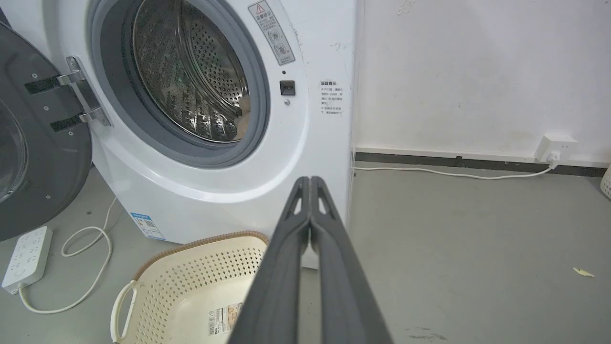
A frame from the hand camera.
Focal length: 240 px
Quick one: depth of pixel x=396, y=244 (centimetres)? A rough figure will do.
Depth: 66 centimetres.
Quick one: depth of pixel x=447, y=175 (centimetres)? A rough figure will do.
Depth: 87 centimetres.
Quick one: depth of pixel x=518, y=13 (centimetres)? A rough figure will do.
Depth: 60 centimetres.
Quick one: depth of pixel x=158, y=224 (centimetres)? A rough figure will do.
Depth: 65 centimetres.
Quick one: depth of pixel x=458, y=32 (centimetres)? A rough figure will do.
Depth: 66 centimetres.
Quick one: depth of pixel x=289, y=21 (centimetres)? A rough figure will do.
Depth: 29 centimetres.
